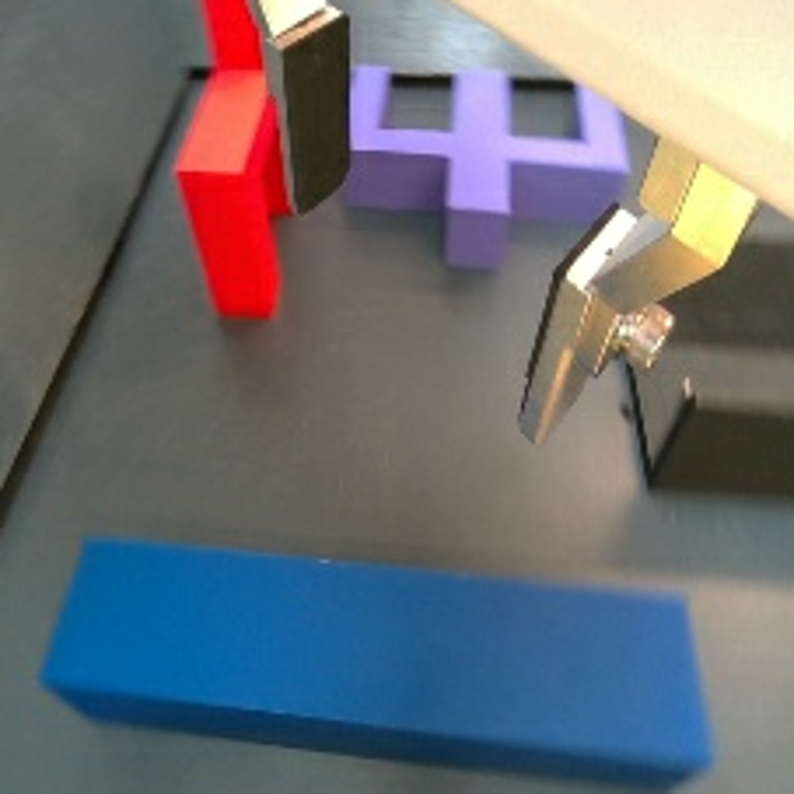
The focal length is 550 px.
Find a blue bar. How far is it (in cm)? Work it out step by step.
Pixel: (281, 652)
Opposite edges: (58, 628), (702, 694)
Apparent size = √((702 - 58)² + (694 - 628)²) = 647 px
Real size ≈ 19.8 cm
Depth = focal length · real size / apparent size = 550 · 19.8 / 647 = 16.8 cm
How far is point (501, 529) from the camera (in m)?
0.225
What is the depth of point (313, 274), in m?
0.297
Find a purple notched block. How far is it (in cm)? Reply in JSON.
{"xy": [473, 173], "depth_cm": 28.5}
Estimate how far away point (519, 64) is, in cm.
36.8
